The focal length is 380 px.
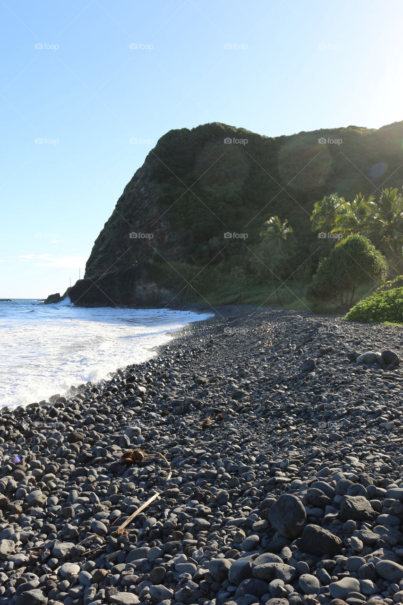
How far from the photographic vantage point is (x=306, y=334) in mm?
13336

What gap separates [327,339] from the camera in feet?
37.6

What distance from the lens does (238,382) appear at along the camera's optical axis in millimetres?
9016

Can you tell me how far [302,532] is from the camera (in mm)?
3086

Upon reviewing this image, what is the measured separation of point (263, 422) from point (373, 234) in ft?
109

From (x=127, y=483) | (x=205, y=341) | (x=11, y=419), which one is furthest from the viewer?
(x=205, y=341)

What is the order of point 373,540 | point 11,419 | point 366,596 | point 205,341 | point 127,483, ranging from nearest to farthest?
point 366,596
point 373,540
point 127,483
point 11,419
point 205,341

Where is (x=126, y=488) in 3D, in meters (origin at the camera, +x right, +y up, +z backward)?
(-0.93, -2.33, -4.73)

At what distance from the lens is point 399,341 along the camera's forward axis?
1045cm

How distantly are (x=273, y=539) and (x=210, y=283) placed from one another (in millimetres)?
75203

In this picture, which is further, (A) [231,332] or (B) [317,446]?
(A) [231,332]

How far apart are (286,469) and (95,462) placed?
9.43 feet

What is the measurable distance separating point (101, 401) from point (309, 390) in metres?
4.61

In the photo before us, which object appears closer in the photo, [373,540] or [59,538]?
[373,540]

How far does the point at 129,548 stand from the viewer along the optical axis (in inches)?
141

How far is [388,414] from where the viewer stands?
5273mm

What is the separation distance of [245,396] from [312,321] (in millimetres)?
11439

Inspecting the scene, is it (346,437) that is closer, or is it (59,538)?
(59,538)

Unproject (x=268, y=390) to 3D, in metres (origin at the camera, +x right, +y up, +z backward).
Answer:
(1.40, -1.83, -7.87)

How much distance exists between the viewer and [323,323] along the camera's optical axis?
15930mm

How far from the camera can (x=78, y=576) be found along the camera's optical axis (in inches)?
129

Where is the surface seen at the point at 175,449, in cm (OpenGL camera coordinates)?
(-40, -222, -571)

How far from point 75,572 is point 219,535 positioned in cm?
132
